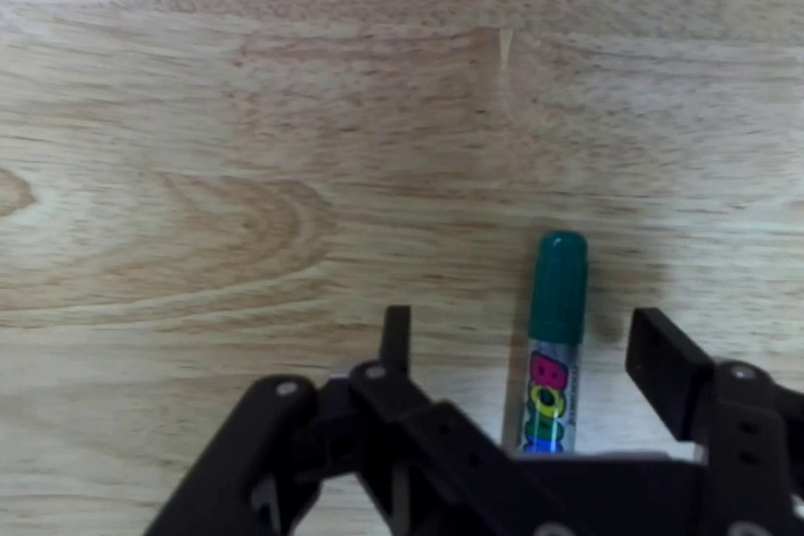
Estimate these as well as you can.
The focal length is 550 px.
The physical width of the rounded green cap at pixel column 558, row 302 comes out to 1.5 centimetres.
